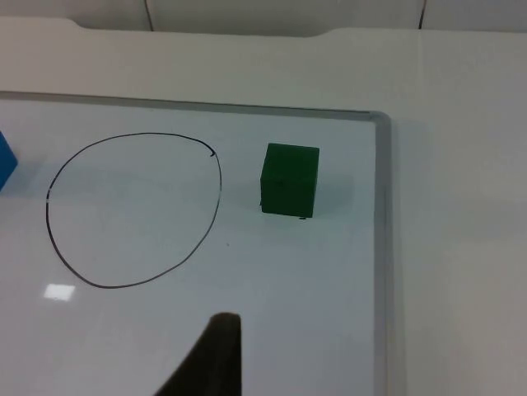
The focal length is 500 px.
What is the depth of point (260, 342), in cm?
39.8
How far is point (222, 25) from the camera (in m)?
0.751
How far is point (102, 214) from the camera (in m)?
0.495
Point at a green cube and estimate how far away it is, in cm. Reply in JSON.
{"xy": [290, 181], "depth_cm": 44.5}
